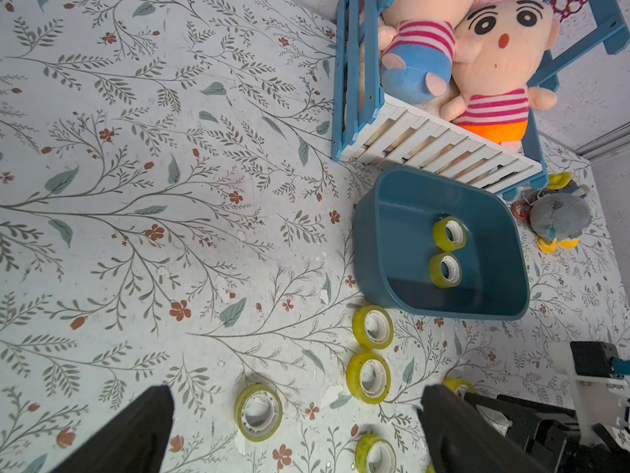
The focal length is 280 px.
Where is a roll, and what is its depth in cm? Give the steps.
Pixel: (371, 323)
Opposite edges: (352, 327), (393, 327)
Apparent size = 393 - 352 = 41 px
True size ≈ 5.1 cm
Distance = focal length × true size / apparent size = 280 × 5.1 / 41 = 34.8 cm
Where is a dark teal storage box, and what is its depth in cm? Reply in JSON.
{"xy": [413, 197], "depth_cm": 39.9}
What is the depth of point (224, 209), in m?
0.305
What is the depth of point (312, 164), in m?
0.369
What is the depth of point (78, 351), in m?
0.229
